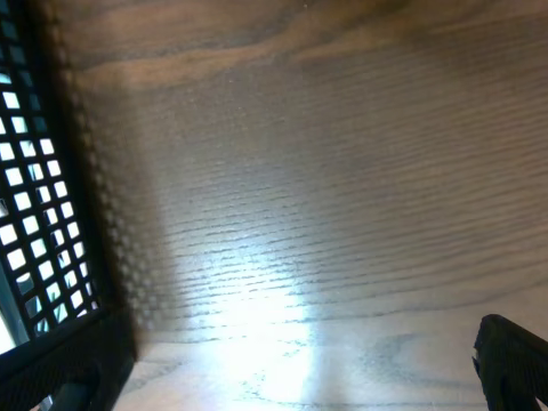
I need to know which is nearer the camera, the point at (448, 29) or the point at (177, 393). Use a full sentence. In this photo, of the point at (448, 29) and the point at (177, 393), the one closer to the camera is the point at (448, 29).
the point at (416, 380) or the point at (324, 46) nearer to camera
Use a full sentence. Between the point at (416, 380) and the point at (324, 46), the lens is nearest to the point at (324, 46).
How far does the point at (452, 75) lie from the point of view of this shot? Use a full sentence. The distance from the camera to the point at (452, 75) is 20 cm.
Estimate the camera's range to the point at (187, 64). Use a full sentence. The point at (187, 64) lies at roughly 22 cm from the camera.
